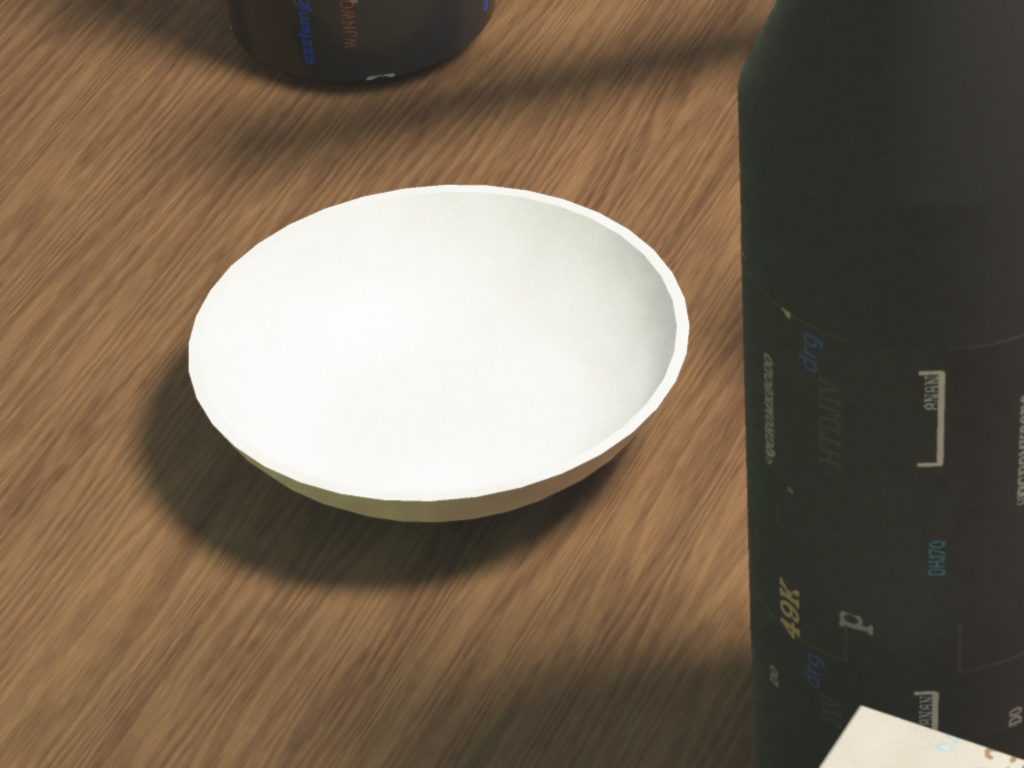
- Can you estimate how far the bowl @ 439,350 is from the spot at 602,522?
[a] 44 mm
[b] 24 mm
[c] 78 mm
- c
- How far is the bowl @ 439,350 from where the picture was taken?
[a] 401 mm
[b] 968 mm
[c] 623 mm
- b
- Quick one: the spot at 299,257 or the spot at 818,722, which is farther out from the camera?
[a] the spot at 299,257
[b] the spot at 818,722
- a
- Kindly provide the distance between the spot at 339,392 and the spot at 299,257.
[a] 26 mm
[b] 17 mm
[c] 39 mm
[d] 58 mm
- c
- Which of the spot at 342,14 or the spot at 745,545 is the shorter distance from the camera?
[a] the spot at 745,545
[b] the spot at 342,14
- a
